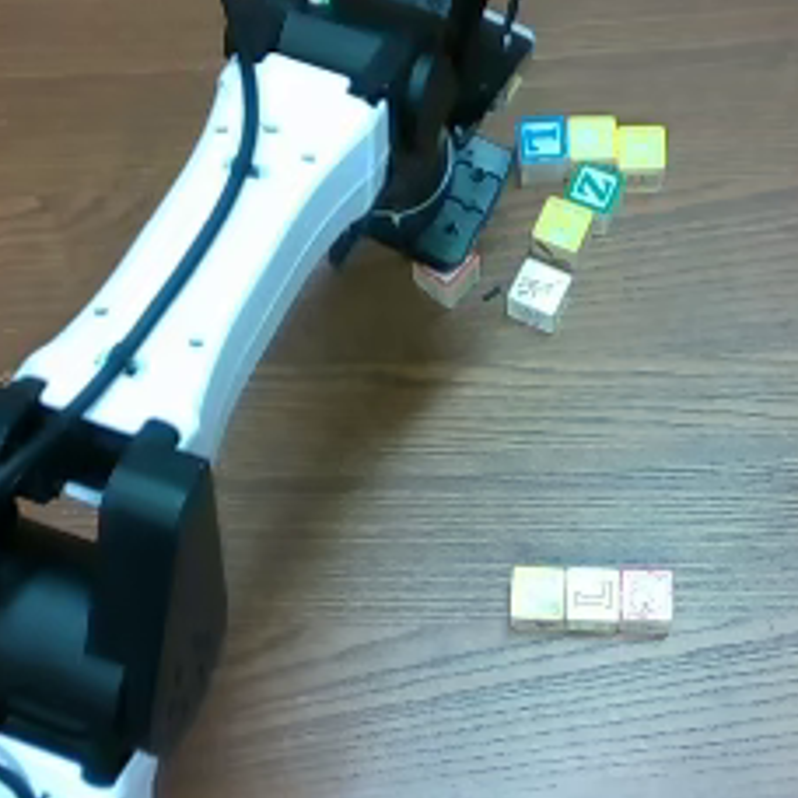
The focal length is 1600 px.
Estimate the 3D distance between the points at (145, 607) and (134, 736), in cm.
5.3
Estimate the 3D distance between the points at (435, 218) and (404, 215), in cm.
2.0
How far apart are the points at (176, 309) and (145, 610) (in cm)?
10.0
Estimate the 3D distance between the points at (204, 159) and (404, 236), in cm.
23.0
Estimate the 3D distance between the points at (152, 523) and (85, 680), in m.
0.072
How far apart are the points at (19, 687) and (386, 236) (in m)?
0.341
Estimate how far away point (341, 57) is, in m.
0.604
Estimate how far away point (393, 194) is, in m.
0.741
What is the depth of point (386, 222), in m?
0.793
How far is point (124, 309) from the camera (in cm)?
52.9
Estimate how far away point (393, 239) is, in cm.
79.9
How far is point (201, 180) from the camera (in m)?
0.566
